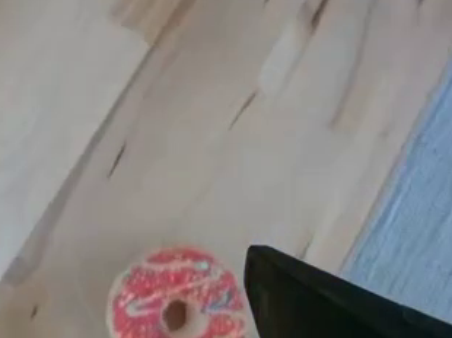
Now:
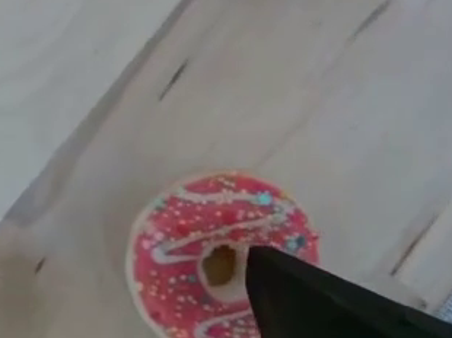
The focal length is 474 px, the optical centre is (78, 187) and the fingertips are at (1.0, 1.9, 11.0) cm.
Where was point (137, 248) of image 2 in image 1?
[115, 306]
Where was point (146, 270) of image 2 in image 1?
[122, 322]
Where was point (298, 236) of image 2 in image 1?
[228, 291]
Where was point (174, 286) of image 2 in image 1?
[144, 333]
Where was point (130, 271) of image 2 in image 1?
[110, 323]
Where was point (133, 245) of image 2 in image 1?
[112, 304]
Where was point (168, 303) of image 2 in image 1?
out of view
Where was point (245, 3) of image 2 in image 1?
[159, 103]
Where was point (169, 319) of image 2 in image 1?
out of view
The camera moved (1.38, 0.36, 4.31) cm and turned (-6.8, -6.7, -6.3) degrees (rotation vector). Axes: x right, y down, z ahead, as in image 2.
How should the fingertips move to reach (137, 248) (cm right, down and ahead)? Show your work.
Same point in image 1: (115, 306)
Lens distortion: small
Corrected for the turn = (115, 306) rotated by (6.8, 6.7, 6.3) degrees = (160, 255)
Parallax in x = 160 − 137 = 23 px
Pixels from centre = 160 − 78 = 82 px
Depth = (focal length × move right − pixels from centre × move ahead) ÷ parallax = (474 × 1.38 − 82 × 4.31) ÷ 23 = (654.12 − 353.42) ÷ 23 = 300.7 ÷ 23 = 13.1 cm
Right of the camera = (x − centre x) × depth ÷ focal length = (137 − 78) × 13.1 ÷ 474 = 1.6 cm
Down from the camera = (y − centre y) × depth ÷ focal length = (248 − 187) × 13.1 ÷ 474 = 1.7 cm
From the fingertips = (right, down, depth) − fingertips = (1.6, 1.7, 13.1) − (1.0, 1.9, 11.0) = (0.6, -0.2, 2.1) cm
If I closed now, would that point be between the fingertips? no
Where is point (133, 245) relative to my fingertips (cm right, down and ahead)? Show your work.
Same point in image 1: (112, 304)
Lens distortion: small
Corrected for the turn = (112, 304) rotated by (6.8, 6.7, 6.3) degrees = (157, 253)
Parallax in x = 157 − 133 = 24 px
Pixels from centre = 157 − 78 = 79 px
Depth = (focal length × move right − pixels from centre × move ahead) ÷ parallax = (474 × 1.38 − 79 × 4.31) ÷ 24 = (654.12 − 340.49) ÷ 24 = 313.63 ÷ 24 = 13.1 cm
Right of the camera = (x − centre x) × depth ÷ focal length = (133 − 78) × 13.1 ÷ 474 = 1.5 cm
Down from the camera = (y − centre y) × depth ÷ focal length = (245 − 187) × 13.1 ÷ 474 = 1.6 cm
From the fingertips = (right, down, depth) − fingertips = (1.5, 1.6, 13.1) − (1.0, 1.9, 11.0) = (0.5, -0.3, 2.1) cm
If I closed now, would that point be between the fingertips? no
